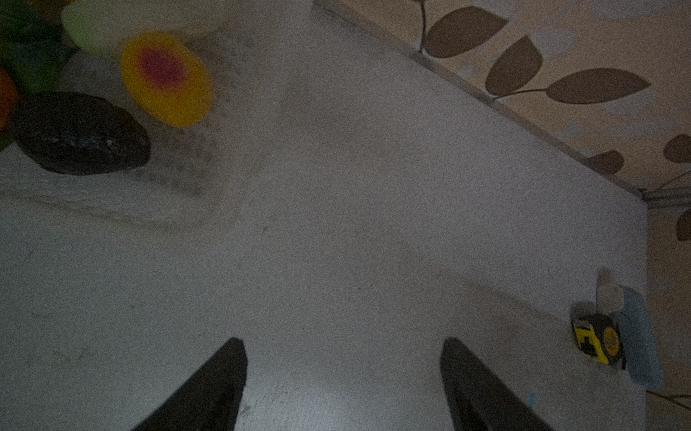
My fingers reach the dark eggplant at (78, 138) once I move 179 mm left, 59 mm up and 110 mm forward.
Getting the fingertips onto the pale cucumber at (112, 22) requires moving 172 mm left, 128 mm up and 163 mm forward.
